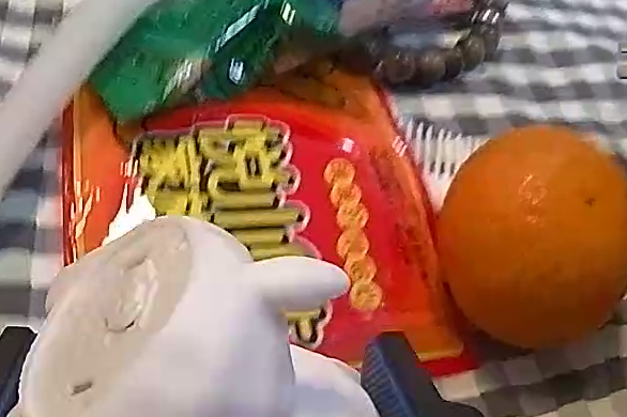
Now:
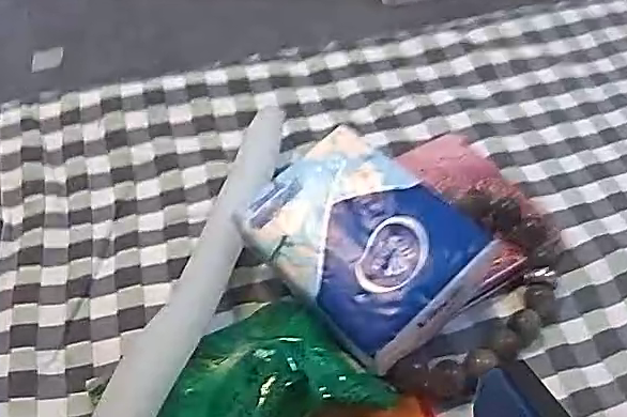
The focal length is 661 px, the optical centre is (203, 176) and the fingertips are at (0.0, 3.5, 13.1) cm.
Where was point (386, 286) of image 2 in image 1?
out of view
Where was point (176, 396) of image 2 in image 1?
[145, 21]
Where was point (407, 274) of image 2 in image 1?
out of view
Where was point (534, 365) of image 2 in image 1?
[475, 85]
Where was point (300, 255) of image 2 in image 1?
out of view
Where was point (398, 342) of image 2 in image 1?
[363, 2]
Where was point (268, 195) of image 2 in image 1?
out of view
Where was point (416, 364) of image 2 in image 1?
[372, 47]
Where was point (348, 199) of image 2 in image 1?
out of view
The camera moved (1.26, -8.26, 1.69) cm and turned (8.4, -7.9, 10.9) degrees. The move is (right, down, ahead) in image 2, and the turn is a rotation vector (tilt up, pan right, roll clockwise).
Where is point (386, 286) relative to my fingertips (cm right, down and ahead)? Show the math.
In image 1: out of view, so can't triangulate
Depth by eye ≈ 18.1 cm
Right of the camera ≈ 5.2 cm
Down from the camera ≈ 3.1 cm
From the fingertips = (right, down, depth) − fingertips = (5.2, 3.1, 18.1) − (0.0, 3.5, 13.1) = (5.2, -0.4, 5.0) cm
If I closed now, would that point be between the fingertips? no
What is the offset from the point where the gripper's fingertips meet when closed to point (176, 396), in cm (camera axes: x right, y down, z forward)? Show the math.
In image 1: (145, 21)
Lens distortion: small
Corrected for the turn = (145, 21) rotated by (-8.4, 7.9, -10.9) degrees = (218, 125)
Parallax in y = 125 − 396 = -271 px
Pixels from centre = 125 − 176 = -51 px
Depth = (focal length × move down − pixels from centre × move ahead) / parallax = (661 × (-8.26) − (-51) × 1.69) / (-271) = (-5459.86 − (-86.19)) / (-271) = -5373.67 / (-271) = 19.8 cm
Right of the camera ≈ -0.9 cm
Down from the camera ≈ 6.9 cm
From the fingertips = (right, down, depth) − fingertips = (-0.9, 6.9, 19.8) − (0.0, 3.5, 13.1) = (-0.9, 3.4, 6.7) cm
If I closed now, would that point be between the fingertips? no
